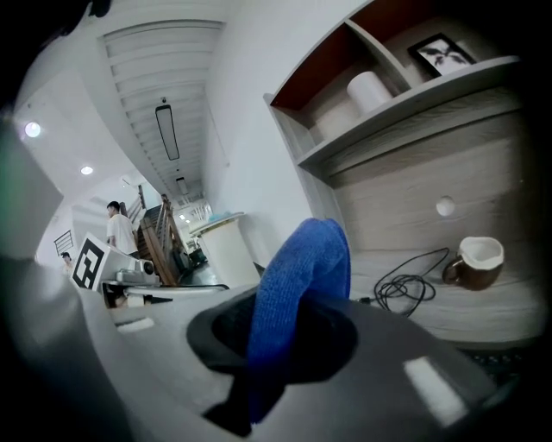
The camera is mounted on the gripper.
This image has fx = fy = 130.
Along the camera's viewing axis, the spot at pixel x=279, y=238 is 95.7 cm out.
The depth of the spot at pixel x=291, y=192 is 67.2 cm.
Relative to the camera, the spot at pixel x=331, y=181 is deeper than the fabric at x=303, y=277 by 33.8 cm.
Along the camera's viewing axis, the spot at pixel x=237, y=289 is 9.4 cm out.
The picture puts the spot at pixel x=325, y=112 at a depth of 32.8 cm.
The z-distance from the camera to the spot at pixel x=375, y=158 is 28.1 cm.
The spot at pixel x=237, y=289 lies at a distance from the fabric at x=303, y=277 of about 5.4 cm.
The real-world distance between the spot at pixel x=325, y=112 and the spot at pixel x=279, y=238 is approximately 80.0 cm.
